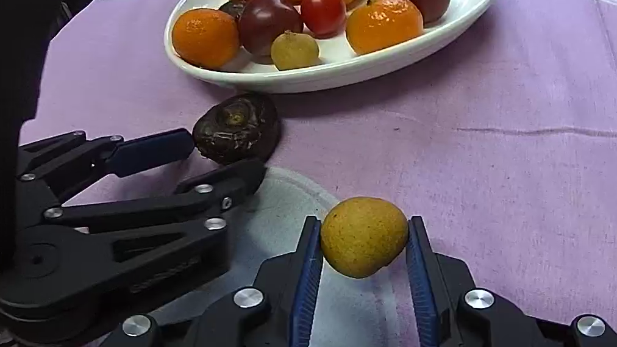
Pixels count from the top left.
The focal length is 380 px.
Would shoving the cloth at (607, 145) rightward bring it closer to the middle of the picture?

no

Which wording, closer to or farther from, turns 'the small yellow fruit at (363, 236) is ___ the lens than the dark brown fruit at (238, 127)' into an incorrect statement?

farther from

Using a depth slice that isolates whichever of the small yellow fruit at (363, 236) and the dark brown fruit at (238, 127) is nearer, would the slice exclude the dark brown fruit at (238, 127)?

yes

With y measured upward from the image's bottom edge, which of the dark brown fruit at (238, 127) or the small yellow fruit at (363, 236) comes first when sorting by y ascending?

the small yellow fruit

